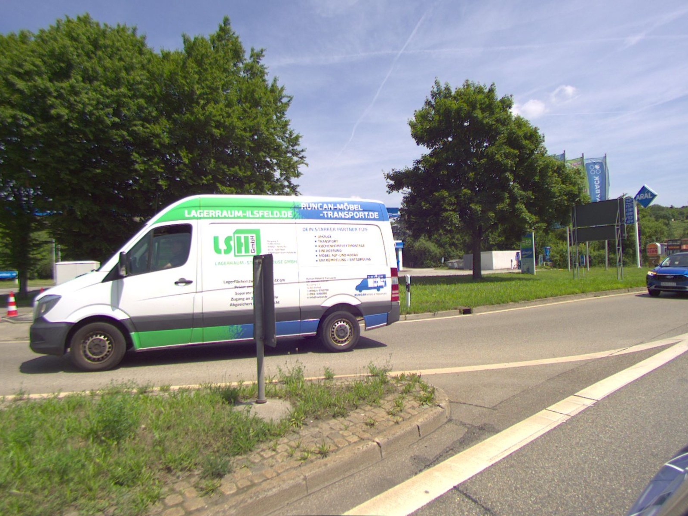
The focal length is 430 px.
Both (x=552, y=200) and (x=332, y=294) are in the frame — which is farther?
(x=552, y=200)

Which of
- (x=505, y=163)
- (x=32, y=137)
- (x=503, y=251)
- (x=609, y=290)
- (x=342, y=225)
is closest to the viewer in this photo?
(x=342, y=225)

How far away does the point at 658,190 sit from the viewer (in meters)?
37.5

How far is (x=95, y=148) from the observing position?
1738 cm

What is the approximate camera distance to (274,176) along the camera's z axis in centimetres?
2229

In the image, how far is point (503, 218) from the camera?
88.5 feet

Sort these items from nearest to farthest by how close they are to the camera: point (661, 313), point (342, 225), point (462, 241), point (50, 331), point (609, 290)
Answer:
point (50, 331)
point (342, 225)
point (661, 313)
point (609, 290)
point (462, 241)

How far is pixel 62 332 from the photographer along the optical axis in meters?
5.79

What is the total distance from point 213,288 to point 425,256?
6807 cm

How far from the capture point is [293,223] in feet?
23.4

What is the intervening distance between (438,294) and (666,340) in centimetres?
808

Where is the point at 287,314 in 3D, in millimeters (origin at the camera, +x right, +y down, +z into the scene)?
(-910, 872, 6872)

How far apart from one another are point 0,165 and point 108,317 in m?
16.4

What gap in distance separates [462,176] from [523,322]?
15.2 meters

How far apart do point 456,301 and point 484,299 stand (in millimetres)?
1122

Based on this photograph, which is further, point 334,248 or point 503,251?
point 503,251

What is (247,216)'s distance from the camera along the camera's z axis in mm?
6866

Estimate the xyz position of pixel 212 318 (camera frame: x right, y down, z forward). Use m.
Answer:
(-1.98, 0.87, 6.40)

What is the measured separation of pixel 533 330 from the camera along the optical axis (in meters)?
9.32

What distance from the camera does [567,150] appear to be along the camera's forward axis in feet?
117

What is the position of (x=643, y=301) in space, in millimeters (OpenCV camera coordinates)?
(10030, 1391, 14500)

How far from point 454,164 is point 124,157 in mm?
16602

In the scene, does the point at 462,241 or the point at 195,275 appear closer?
the point at 195,275
